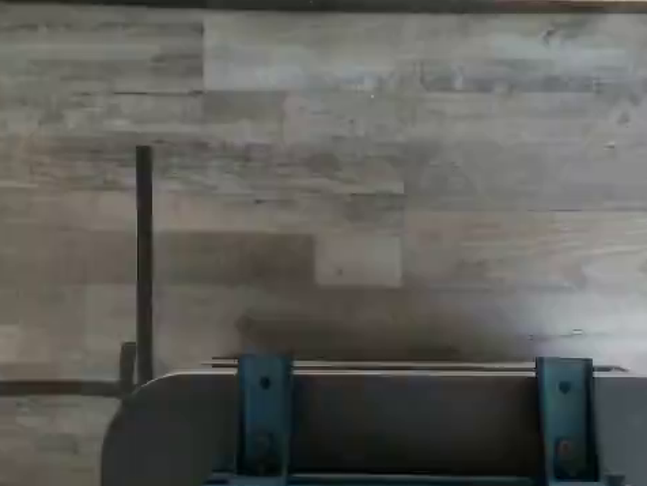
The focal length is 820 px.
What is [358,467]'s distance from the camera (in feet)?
2.175

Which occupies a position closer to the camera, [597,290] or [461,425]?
[461,425]

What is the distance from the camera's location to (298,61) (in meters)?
1.000

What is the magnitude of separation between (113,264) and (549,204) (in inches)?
20.96

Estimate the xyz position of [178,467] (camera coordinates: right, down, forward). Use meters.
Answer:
(-0.118, 0.183, 0.674)

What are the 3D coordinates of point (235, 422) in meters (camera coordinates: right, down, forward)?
(-0.071, 0.146, 0.668)

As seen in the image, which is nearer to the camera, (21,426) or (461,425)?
(461,425)

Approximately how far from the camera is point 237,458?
0.633m

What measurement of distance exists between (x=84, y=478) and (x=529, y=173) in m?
0.651

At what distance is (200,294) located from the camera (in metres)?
1.001

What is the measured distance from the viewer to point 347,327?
0.987m

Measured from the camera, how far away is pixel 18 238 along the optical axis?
101.7cm

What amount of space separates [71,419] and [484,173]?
583mm

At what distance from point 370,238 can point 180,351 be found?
0.881 ft

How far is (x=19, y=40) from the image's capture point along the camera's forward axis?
1.020 meters

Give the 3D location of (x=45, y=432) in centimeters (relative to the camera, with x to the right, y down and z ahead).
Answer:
(-33.7, 23.0, 101.4)

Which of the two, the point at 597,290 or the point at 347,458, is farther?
the point at 597,290

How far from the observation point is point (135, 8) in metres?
1.014

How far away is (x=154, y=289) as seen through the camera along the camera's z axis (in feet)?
3.296

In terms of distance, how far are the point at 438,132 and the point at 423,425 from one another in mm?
433

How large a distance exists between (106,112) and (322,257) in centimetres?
31.6
